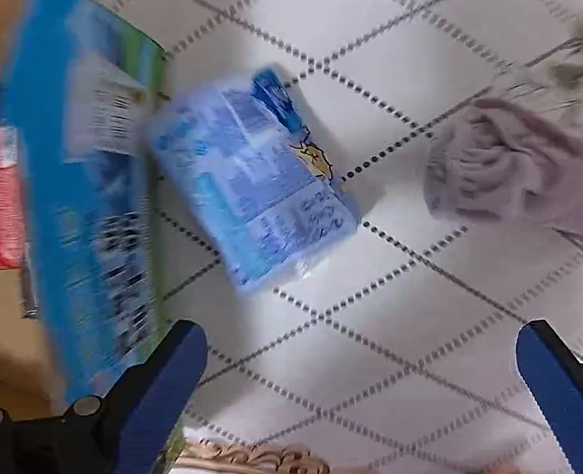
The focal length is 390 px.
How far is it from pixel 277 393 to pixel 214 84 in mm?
164

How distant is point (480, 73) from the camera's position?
161mm

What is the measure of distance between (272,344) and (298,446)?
73 mm

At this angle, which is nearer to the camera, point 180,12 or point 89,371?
point 89,371

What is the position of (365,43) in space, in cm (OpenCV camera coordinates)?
(3.3, -9.2, 16.7)

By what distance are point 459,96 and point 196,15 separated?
0.462 feet

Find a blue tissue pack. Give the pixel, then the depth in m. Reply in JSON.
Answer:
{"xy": [251, 178], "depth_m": 0.154}

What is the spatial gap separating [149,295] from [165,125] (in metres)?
0.086

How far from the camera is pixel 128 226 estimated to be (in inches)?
6.71

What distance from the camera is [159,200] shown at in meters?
0.194

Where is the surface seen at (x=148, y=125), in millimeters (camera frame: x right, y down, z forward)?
(-70, -51, 173)

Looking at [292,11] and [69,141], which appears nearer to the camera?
[69,141]

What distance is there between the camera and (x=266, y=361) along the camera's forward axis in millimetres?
205

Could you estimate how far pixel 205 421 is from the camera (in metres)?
0.221

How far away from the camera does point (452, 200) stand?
172mm

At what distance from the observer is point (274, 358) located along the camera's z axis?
20.4 cm

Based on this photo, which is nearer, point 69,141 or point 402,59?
point 69,141

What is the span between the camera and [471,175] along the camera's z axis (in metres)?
0.165

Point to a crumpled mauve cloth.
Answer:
(516, 173)
